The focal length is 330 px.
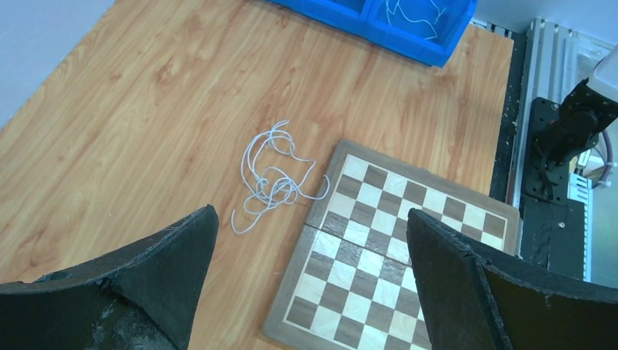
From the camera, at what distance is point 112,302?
72mm

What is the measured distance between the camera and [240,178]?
483 mm

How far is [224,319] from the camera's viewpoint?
413mm

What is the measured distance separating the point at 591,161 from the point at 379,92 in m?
0.380

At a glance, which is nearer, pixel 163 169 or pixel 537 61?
pixel 163 169

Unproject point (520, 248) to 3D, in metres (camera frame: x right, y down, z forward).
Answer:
(0.315, 0.109, 0.486)

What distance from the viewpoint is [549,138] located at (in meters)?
0.519

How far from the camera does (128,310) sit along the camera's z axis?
7.8 centimetres

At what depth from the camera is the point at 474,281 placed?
0.087 metres

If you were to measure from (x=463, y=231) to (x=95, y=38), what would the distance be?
64.7 centimetres

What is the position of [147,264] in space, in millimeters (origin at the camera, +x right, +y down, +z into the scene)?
(-42, 23, 87)

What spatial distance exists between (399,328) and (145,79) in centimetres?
51.8

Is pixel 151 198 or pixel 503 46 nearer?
pixel 151 198

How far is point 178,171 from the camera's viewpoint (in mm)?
477

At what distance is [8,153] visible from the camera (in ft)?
1.510

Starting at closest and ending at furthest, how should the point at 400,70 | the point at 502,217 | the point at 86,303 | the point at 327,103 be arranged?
the point at 86,303 < the point at 502,217 < the point at 327,103 < the point at 400,70

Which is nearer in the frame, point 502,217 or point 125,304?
point 125,304

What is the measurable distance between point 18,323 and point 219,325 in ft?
1.314

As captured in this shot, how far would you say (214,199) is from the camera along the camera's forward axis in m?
0.468

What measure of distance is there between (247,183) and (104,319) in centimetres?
41.5

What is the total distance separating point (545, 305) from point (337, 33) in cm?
61.4

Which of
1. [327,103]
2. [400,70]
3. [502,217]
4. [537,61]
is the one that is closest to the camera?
[502,217]

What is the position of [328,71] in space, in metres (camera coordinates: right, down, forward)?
(0.033, -0.177, 0.571)
